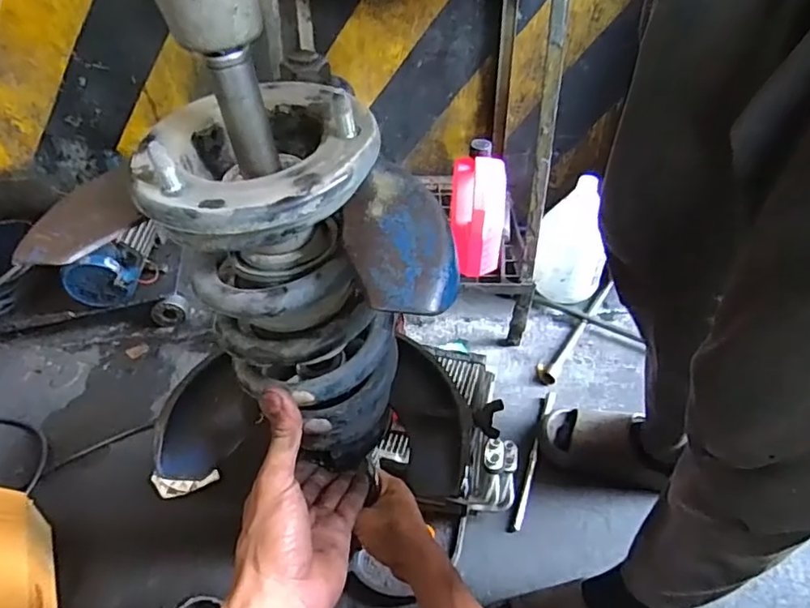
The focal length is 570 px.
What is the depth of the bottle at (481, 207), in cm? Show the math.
Edge pixels: (481, 138), (474, 278)
Actual size ≈ 26.3 cm
Size in pixels = √((481 − 474)² + (278 − 138)²) = 140 px
Distance = focal length × actual size / size in pixels = 570 × 26.3 / 140 = 107.1 cm
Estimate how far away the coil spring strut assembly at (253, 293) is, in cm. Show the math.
Edge pixels: (300, 82), (329, 466)
Actual size ≈ 26.4 cm
Size in pixels = √((329 − 300)² + (466 − 82)²) = 385 px
Distance = focal length × actual size / size in pixels = 570 × 26.4 / 385 = 39.1 cm
